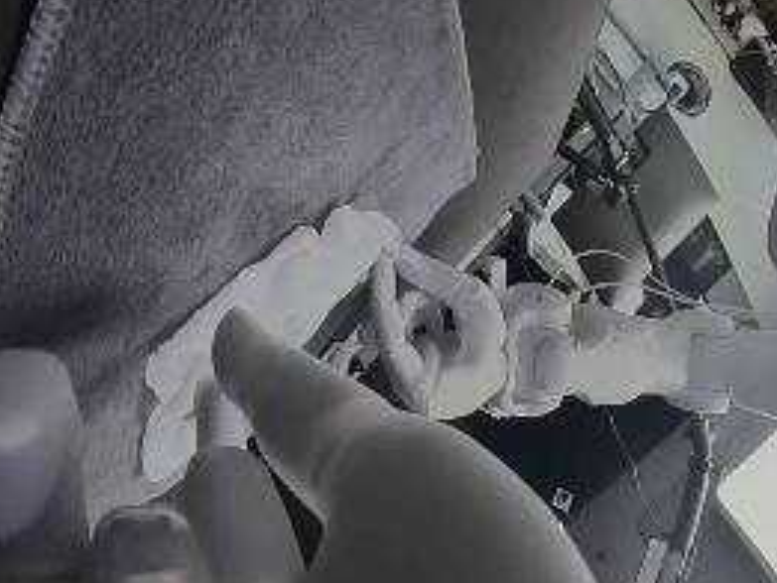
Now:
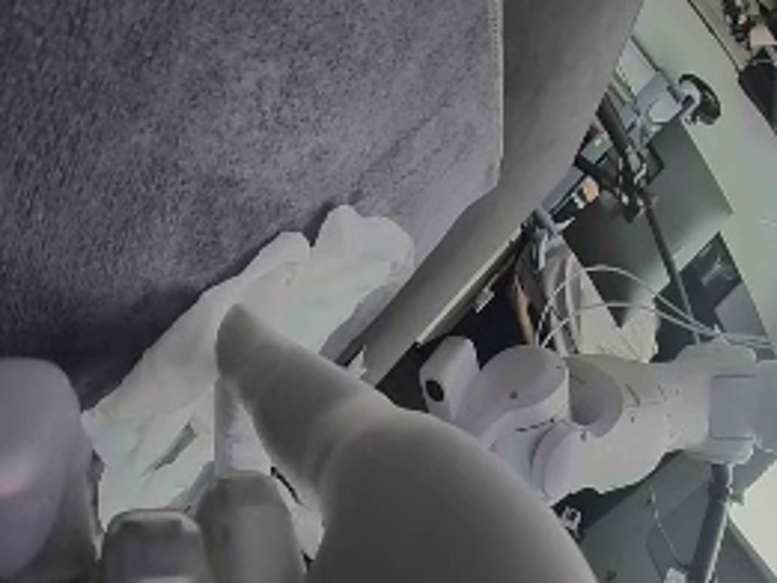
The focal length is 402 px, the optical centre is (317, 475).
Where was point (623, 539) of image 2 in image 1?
[613, 519]
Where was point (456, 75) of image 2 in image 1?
[431, 101]
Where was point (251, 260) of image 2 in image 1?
[275, 247]
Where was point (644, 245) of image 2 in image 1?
[629, 230]
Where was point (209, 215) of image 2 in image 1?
[252, 213]
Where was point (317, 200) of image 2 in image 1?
[324, 201]
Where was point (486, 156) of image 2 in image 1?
[463, 156]
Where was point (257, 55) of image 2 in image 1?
[291, 109]
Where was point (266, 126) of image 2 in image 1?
[293, 153]
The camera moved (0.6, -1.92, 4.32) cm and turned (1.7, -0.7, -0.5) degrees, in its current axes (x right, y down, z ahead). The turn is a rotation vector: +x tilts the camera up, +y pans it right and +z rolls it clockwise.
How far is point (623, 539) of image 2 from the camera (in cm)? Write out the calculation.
Same point in image 1: (613, 519)
Lens distortion: too large to triangulate
Depth by eye ≈ 193.9 cm
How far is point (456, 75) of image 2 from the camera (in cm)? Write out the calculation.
Same point in image 1: (431, 101)
Lens distortion: too large to triangulate
Depth by eye ≈ 11.2 cm
